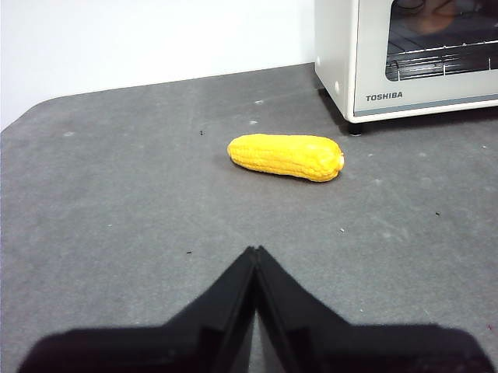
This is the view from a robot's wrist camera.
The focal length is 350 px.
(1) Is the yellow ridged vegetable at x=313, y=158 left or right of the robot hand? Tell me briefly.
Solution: My answer: right.
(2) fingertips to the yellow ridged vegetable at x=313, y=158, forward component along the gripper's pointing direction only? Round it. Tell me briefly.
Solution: Roughly 23 centimetres ahead of the tips.
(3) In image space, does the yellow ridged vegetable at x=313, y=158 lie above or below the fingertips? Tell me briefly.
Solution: In the camera image, the yellow ridged vegetable at x=313, y=158 is above the fingertips.
